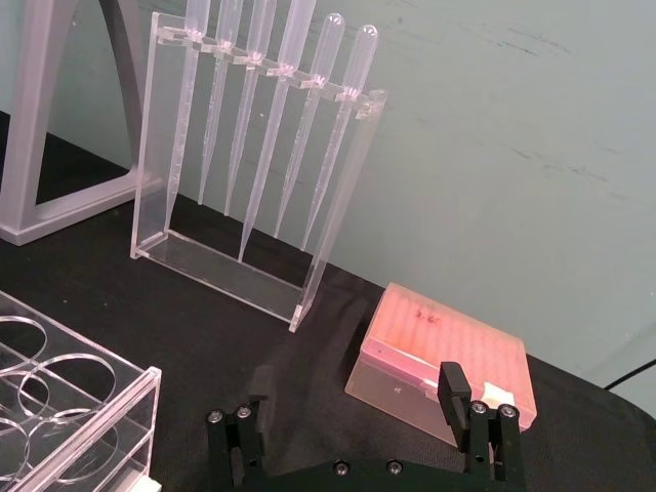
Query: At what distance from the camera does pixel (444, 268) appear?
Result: ~72.7 centimeters
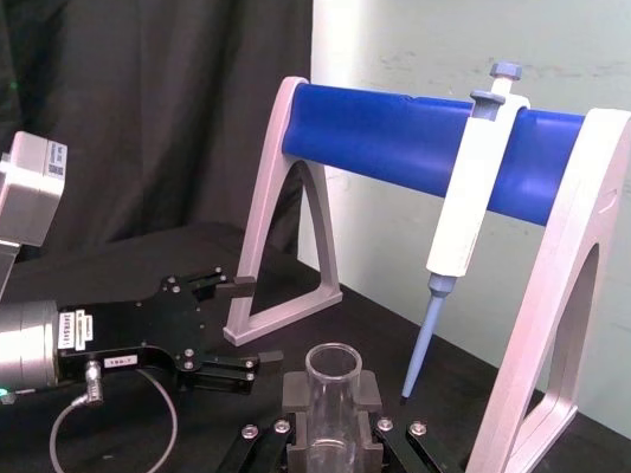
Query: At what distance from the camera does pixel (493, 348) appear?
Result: ~83.9 centimeters
